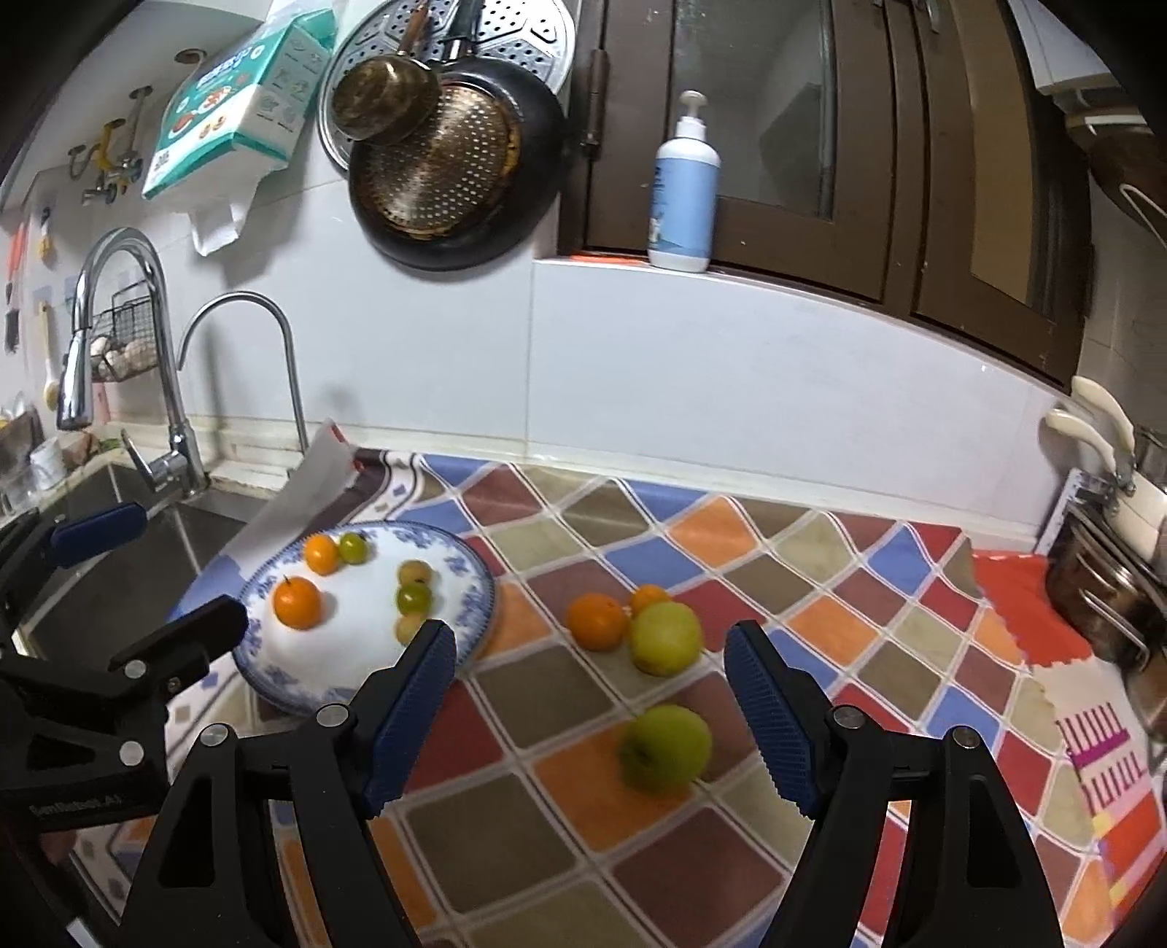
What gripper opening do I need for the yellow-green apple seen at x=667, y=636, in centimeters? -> 4.8 cm or so.
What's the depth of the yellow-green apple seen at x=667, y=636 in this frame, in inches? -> It's about 10.7 in away.
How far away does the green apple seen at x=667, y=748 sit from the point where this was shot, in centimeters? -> Around 19.9 cm.
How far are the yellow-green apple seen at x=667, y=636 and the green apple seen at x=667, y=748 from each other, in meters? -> Around 0.082 m, point to point.
